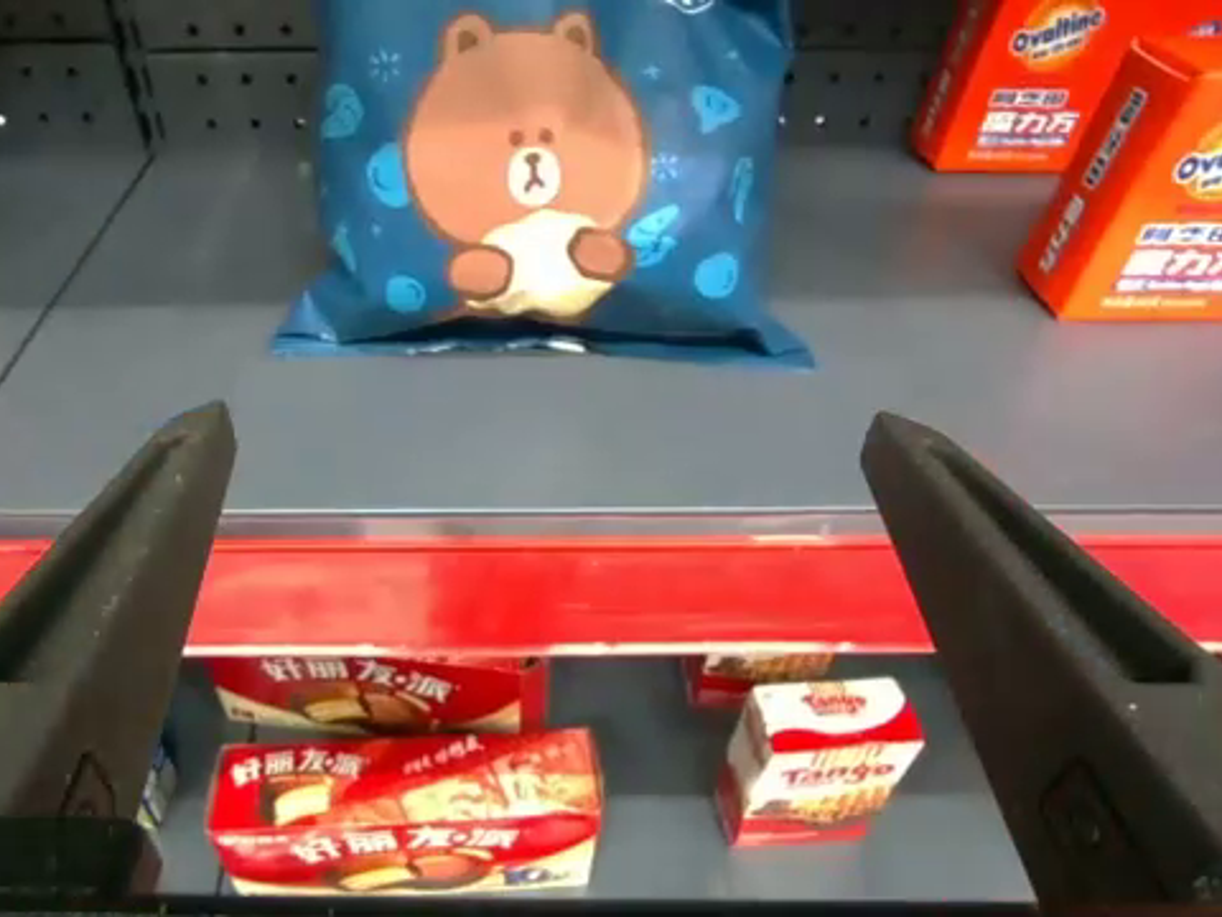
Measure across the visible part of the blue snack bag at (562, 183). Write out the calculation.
Actual size ≈ 16.7 cm
Endpoints: (319, 183), (767, 183)
Size in pixels = 767 - 319 = 448 px
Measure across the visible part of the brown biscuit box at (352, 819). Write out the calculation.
Actual size ≈ 23.4 cm
Endpoints: (207, 827), (598, 807)
Size in pixels = √((598 - 207)² + (827 - 807)²) = 392 px
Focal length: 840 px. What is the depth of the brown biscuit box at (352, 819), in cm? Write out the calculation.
Distance = focal length × actual size / size in pixels = 840 × 23.4 / 392 = 50.1 cm
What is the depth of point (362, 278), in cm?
30.3
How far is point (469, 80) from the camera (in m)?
0.273
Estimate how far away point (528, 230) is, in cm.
29.3
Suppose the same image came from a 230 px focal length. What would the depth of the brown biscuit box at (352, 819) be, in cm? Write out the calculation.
Distance = focal length × actual size / size in pixels = 230 × 23.4 / 392 = 13.7 cm
